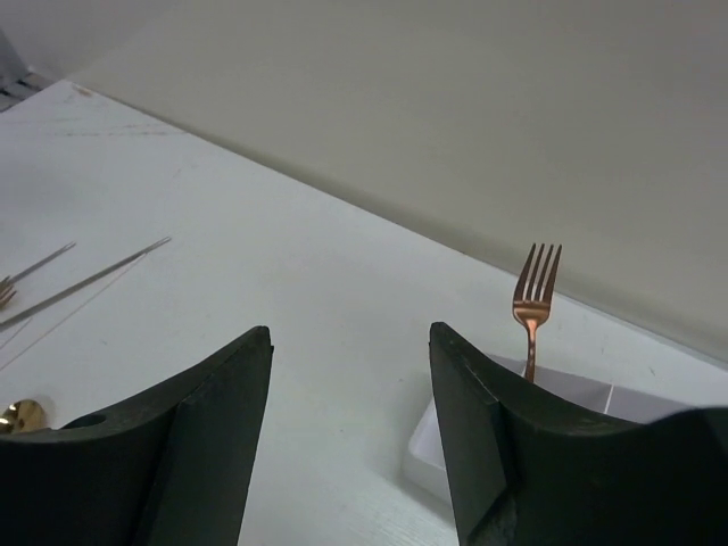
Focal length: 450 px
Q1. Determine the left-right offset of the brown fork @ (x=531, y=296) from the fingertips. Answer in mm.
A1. right by 119 millimeters

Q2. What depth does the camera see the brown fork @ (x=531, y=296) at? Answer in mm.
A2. 308 millimeters

